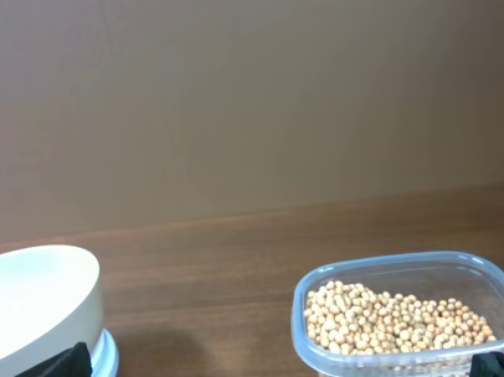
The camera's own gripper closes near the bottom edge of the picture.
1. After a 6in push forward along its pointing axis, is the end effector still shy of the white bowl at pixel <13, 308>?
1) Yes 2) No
1
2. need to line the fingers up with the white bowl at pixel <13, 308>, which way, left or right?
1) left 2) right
1
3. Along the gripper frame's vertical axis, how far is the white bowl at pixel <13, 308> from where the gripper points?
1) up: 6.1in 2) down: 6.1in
2
